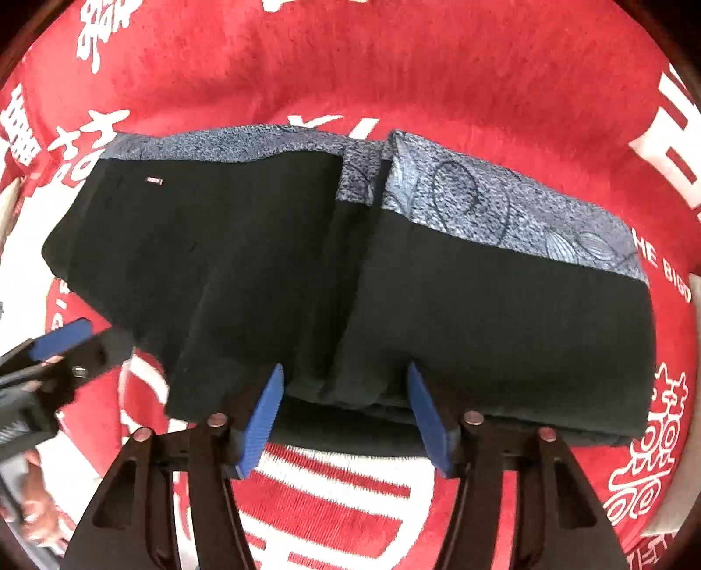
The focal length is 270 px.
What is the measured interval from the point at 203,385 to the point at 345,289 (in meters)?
0.093

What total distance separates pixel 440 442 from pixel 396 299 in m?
0.063

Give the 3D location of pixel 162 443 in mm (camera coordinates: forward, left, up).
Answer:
(64, 59, -47)

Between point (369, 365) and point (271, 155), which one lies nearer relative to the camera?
point (369, 365)

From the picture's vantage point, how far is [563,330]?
105 mm

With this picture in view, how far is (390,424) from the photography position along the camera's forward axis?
0.122m

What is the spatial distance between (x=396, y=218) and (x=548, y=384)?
0.365 feet

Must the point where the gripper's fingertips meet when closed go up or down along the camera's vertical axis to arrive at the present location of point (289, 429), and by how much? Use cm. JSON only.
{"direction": "down", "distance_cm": 3.0}

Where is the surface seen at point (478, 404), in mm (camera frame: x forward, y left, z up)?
(105, -61, -47)

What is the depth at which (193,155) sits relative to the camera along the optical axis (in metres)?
0.194

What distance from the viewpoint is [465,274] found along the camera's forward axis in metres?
0.120

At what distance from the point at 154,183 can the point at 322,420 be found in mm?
246

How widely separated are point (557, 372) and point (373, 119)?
0.771 feet

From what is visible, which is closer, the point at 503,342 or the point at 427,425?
the point at 427,425

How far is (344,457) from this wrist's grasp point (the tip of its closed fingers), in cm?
5.1

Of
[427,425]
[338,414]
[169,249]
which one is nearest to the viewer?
[427,425]

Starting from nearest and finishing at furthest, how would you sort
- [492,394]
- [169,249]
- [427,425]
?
[427,425] < [492,394] < [169,249]

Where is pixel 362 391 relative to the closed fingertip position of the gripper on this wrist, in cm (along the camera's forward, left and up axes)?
(-1.7, -0.6, -0.4)

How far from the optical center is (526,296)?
113 mm

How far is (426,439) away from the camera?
83mm

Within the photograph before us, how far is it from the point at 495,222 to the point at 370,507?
0.172 m

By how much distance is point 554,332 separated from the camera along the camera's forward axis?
0.347 feet

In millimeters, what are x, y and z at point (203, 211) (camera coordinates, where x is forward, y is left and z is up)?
(176, 106, 65)

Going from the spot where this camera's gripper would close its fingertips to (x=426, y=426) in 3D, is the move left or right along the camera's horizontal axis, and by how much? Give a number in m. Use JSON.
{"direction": "right", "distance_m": 0.028}

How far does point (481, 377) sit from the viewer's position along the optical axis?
0.108 m

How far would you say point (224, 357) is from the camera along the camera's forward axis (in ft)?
0.433

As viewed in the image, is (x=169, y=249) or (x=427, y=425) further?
(x=169, y=249)
